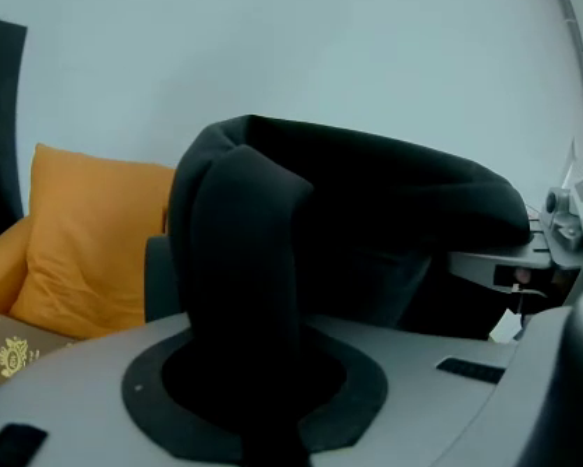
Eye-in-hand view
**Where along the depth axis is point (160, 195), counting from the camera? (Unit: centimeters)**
~37.3 cm

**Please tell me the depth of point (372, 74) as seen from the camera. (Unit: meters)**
~0.459 m

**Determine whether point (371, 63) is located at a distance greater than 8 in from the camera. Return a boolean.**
true

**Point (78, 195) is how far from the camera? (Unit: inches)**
~10.9 in

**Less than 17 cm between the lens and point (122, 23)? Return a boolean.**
false

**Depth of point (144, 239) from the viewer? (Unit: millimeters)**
~363 mm

